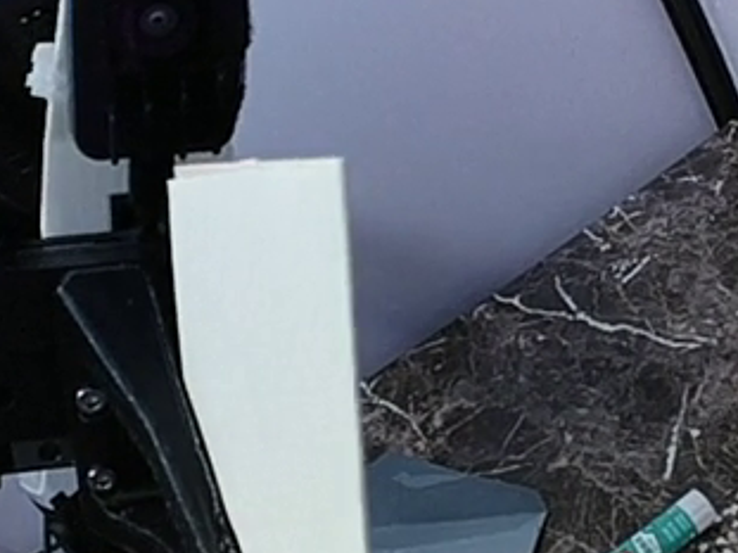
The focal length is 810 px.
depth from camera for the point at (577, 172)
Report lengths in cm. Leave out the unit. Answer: 87.5
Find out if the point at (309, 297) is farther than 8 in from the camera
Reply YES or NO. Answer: NO
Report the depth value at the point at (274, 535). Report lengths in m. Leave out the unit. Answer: 0.109
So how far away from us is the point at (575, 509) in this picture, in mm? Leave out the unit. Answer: 507
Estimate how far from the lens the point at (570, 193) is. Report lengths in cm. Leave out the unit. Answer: 87.9
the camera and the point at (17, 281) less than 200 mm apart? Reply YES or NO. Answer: YES
